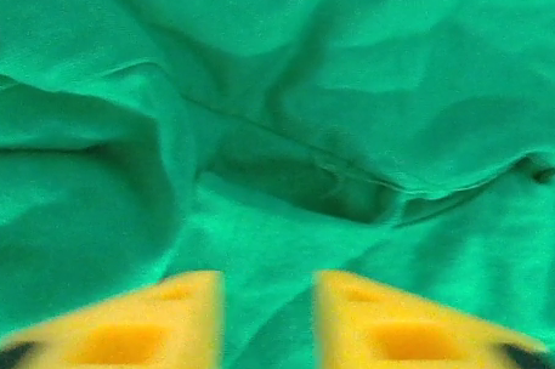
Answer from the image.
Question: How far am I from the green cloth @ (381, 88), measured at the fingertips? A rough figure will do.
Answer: 3 inches

